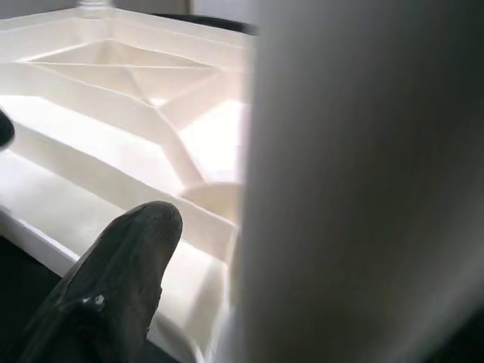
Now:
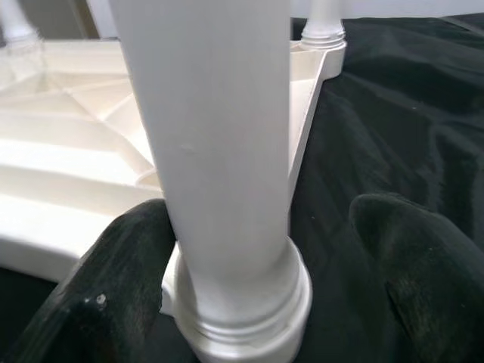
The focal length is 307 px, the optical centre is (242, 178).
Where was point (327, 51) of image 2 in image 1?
hidden
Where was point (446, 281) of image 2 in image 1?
out of view
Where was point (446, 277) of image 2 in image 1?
out of view
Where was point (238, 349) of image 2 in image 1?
out of view
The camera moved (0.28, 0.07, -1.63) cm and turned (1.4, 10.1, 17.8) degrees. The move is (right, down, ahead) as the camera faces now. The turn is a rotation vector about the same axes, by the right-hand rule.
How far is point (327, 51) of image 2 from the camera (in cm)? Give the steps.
Same point in image 1: hidden, so can't triangulate
Depth: about 32.3 cm
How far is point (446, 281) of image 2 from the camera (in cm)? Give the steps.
Same point in image 1: out of view, so can't triangulate
Depth: about 6.1 cm
